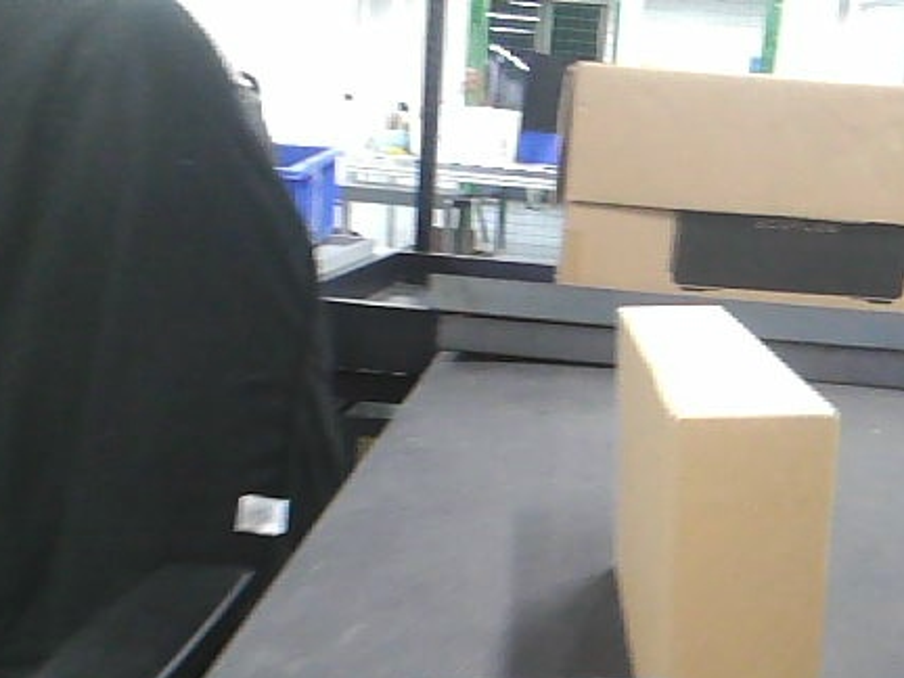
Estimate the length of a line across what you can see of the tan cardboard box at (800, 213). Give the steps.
True span ≈ 21.1 cm
Endpoints: (794, 300), (810, 81)
Span in pixels = sqrt((810 - 794)^2 + (300 - 81)^2) = 220 px
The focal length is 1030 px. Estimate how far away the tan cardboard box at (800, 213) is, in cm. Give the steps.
Depth = focal length * true span / span in pixels = 1030 * 21.1 / 220 = 98.8 cm
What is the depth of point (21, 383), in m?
0.912
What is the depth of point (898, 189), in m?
1.023
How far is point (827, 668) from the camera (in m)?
0.481
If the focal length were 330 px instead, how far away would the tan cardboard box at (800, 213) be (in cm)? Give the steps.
Depth = focal length * true span / span in pixels = 330 * 21.1 / 220 = 31.7 cm
